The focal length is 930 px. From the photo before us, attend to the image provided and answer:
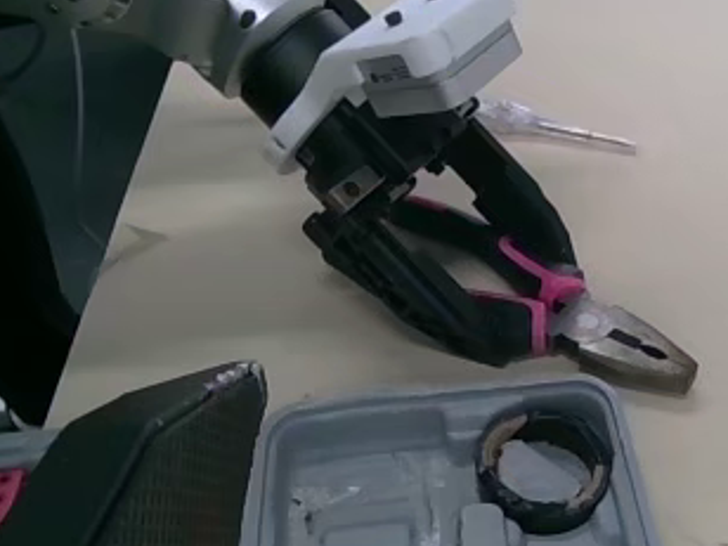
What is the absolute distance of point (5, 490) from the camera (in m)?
0.31

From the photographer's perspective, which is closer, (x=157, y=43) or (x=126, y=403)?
(x=126, y=403)

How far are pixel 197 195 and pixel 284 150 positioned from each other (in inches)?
4.59

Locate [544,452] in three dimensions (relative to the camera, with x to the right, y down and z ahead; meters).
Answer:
(0.061, 0.060, 0.302)

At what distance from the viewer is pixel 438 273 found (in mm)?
335

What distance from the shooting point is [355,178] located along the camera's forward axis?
0.32m

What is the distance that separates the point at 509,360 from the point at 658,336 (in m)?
0.06

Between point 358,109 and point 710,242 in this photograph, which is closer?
point 358,109

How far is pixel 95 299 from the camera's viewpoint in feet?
1.28

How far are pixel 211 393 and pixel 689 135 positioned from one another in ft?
1.27

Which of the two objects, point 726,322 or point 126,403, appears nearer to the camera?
point 126,403

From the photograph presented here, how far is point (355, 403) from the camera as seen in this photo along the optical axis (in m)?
0.32

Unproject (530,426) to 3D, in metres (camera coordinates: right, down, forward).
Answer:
(0.056, 0.052, 0.305)

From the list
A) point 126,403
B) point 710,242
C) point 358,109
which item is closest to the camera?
point 126,403

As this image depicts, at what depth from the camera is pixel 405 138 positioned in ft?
1.05

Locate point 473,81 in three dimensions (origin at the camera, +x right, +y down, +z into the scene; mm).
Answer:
(36, -61, 296)

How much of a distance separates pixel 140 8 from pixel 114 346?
0.415ft

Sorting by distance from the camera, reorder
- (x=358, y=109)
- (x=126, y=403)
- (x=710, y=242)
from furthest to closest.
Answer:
1. (x=710, y=242)
2. (x=358, y=109)
3. (x=126, y=403)

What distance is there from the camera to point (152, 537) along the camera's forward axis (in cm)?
7.4

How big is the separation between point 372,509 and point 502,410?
0.180ft

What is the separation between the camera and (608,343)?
1.065ft

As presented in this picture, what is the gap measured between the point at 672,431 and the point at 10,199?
780 millimetres

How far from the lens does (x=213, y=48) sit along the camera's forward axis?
33.8cm
